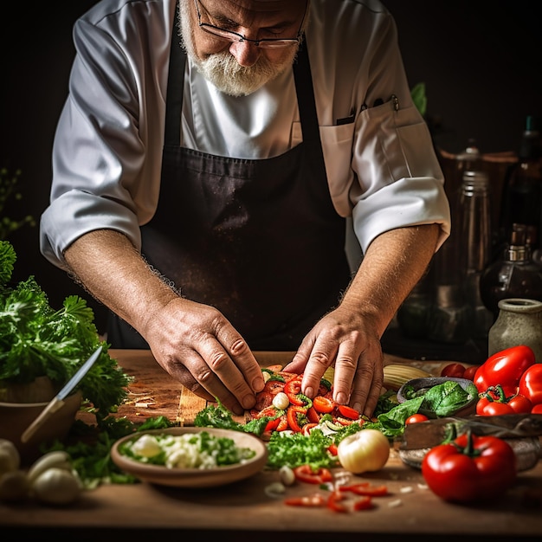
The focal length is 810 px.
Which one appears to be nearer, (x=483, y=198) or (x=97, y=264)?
(x=97, y=264)

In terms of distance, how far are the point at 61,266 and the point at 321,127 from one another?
977 millimetres

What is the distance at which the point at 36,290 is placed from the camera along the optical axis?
6.96ft

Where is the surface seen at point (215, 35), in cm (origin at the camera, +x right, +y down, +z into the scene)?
(-16, -69, 239)

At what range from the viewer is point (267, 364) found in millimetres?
2619

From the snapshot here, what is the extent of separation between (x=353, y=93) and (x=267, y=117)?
12.3 inches

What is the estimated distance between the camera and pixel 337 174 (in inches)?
109

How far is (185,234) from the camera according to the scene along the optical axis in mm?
2758

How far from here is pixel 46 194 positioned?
3.80m

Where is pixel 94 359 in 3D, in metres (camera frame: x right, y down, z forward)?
(-0.39, 0.20, 1.79)

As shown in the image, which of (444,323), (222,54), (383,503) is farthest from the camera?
(444,323)

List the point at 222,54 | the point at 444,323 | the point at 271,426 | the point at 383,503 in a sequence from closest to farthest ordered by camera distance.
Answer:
the point at 383,503
the point at 271,426
the point at 222,54
the point at 444,323

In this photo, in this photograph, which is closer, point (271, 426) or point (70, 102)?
point (271, 426)

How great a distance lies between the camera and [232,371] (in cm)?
207

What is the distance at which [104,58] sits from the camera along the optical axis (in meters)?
2.58

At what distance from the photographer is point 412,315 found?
3.12 meters

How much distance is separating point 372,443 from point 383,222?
3.44 feet

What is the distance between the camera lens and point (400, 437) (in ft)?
6.61

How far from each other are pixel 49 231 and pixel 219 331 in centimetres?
71

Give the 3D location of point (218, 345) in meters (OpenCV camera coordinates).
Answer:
(-0.13, 0.19, 2.08)

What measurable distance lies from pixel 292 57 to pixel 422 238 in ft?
2.32

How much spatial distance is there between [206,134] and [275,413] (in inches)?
41.3

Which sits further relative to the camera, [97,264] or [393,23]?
[393,23]
